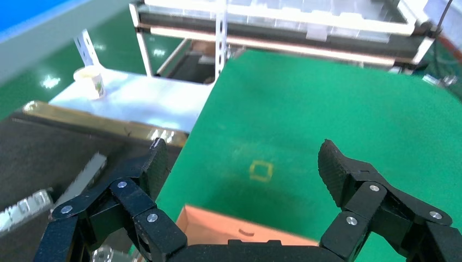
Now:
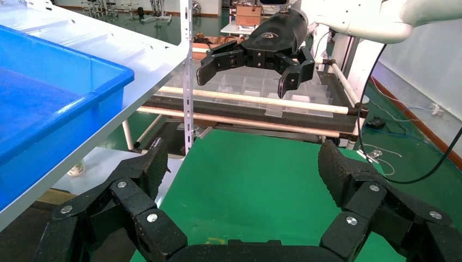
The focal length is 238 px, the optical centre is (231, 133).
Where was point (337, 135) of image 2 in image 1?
[392, 62]
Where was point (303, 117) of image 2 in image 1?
[352, 40]
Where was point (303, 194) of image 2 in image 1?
[361, 120]
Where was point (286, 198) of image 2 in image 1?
[340, 124]
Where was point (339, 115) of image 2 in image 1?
[396, 40]
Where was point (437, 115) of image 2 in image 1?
out of view
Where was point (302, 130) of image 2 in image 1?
[351, 55]
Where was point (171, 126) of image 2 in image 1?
[192, 59]
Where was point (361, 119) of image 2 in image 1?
[428, 41]
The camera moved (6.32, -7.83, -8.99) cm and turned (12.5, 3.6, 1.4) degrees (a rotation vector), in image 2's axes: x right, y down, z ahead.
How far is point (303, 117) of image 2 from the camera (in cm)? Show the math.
Match in image 1: (352, 40)
Lens distortion: small
Corrected for the turn = (352, 40) rotated by (-12.5, -3.6, -1.4) degrees = (326, 95)
Disparity in x = 326 - 303 = 23 px
Pixels from centre = 326 - 231 = 95 px
Depth = (focal length · move right - pixels from centre · move ahead) / disparity = (238 · 6.32 - 95 · (-8.99)) / 23 = (1504.16 - (-854.05)) / 23 = 2358.21 / 23 = 102.5 cm
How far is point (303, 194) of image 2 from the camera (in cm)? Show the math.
Match in image 1: (361, 120)
Lens distortion: small
Corrected for the turn = (361, 120) rotated by (-12.5, -3.6, -1.4) degrees = (344, 169)
Disparity in x = 344 - 303 = 41 px
Pixels from centre = 344 - 231 = 113 px
Depth = (focal length · move right - pixels from centre · move ahead) / disparity = (238 · 6.32 - 113 · (-8.99)) / 41 = (1504.16 - (-1015.87)) / 41 = 2520.03 / 41 = 61.5 cm
